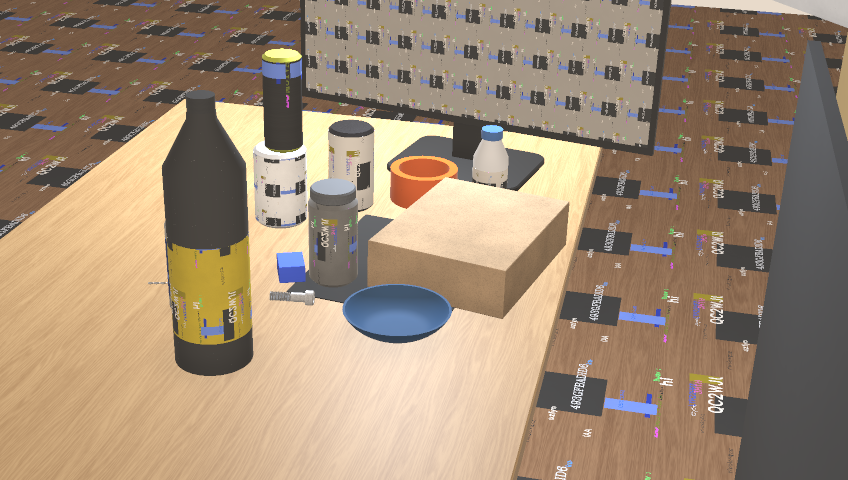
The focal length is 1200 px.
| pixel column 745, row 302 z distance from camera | 3.0 metres |
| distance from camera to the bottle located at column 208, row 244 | 1.3 metres |
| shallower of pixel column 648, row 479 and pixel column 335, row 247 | pixel column 335, row 247 |
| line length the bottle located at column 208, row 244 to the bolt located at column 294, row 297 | 0.2 metres |
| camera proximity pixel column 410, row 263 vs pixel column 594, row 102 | pixel column 410, row 263 |
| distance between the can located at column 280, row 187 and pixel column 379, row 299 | 0.3 metres |
